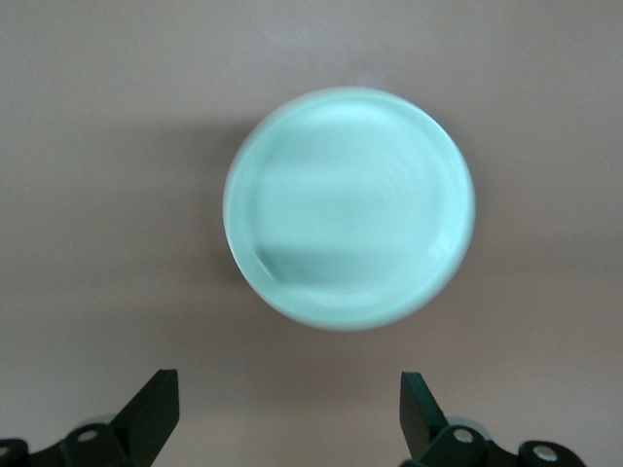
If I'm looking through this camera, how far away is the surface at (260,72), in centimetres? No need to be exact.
Estimated at 26 centimetres.
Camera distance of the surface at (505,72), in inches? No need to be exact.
About 10 inches.
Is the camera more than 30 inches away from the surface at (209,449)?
no
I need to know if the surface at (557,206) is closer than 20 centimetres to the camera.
no
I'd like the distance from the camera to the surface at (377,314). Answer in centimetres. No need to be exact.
Roughly 33 centimetres.
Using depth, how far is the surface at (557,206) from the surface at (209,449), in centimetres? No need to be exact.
It's about 40 centimetres.
